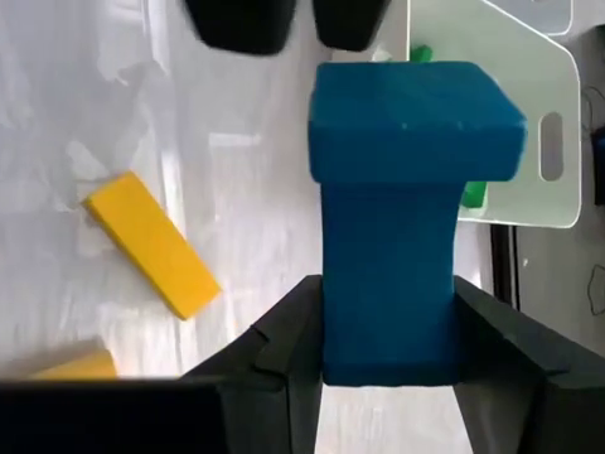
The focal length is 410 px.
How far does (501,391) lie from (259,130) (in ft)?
0.70

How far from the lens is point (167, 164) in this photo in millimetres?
226

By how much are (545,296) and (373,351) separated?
2.27 m

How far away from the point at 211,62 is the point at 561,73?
0.28 metres

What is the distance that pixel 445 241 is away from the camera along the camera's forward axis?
0.08m

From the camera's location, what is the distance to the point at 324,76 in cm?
7.2

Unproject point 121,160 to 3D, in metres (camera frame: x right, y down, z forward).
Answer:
(-0.091, -0.033, 0.215)

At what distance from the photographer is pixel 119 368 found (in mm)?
212

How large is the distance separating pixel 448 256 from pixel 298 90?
217 mm

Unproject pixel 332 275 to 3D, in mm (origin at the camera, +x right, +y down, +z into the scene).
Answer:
(6, 10, 82)

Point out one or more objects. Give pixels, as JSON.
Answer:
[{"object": "blue block", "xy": [402, 188]}]

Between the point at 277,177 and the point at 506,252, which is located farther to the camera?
the point at 506,252

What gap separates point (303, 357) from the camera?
74 mm

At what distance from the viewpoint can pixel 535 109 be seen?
13.25 inches

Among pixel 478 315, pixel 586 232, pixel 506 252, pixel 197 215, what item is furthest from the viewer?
pixel 586 232

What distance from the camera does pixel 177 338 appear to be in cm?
22.7

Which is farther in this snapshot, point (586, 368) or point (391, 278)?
point (391, 278)

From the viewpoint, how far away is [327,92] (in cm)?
6.6
